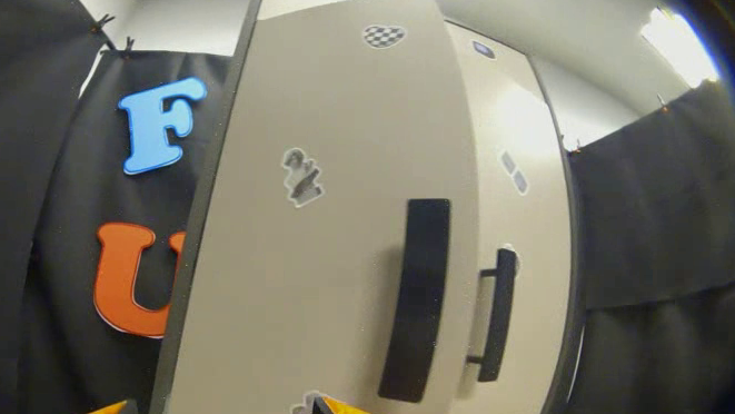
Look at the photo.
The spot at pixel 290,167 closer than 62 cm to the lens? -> Yes
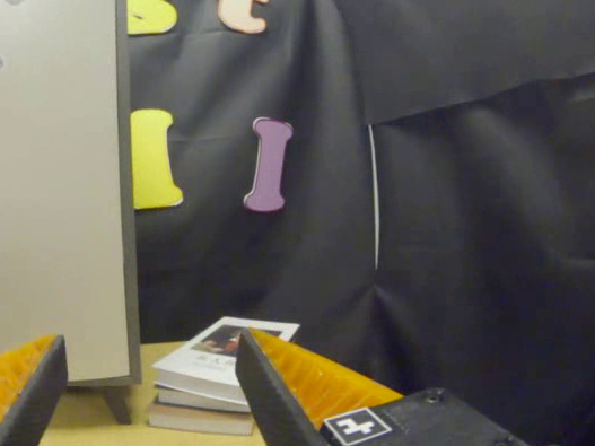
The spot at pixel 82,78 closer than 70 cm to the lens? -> Yes
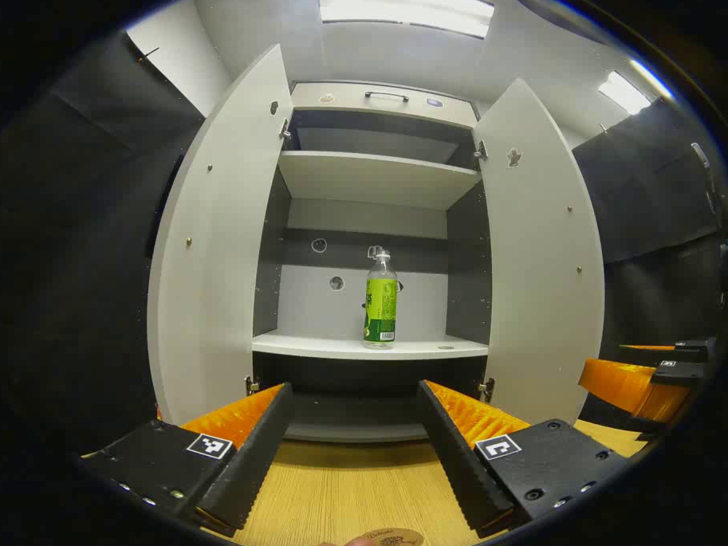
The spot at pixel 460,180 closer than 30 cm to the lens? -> No
